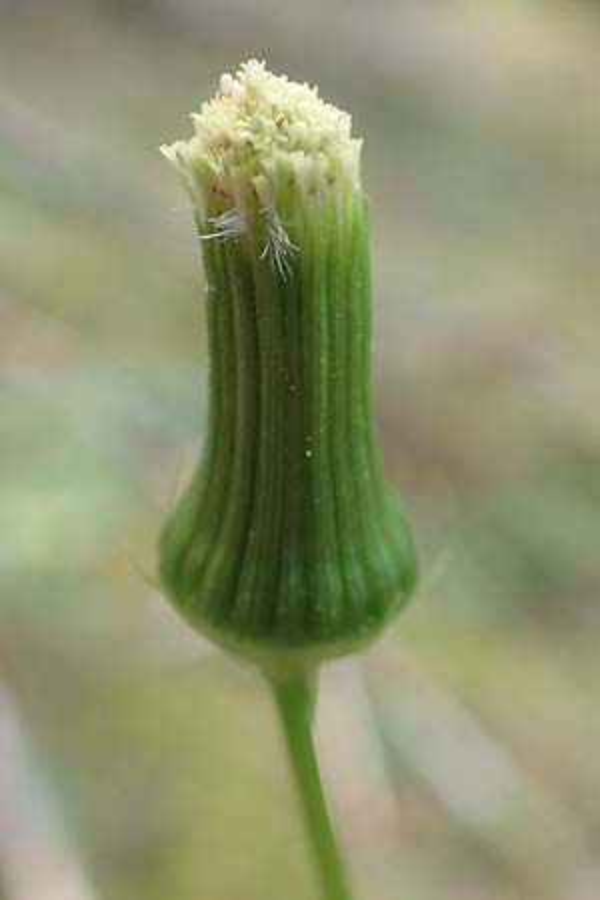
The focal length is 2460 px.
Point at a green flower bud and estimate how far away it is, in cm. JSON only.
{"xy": [287, 387], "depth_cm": 6.1}
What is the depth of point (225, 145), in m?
0.058
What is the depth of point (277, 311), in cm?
6.0
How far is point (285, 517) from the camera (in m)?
0.063
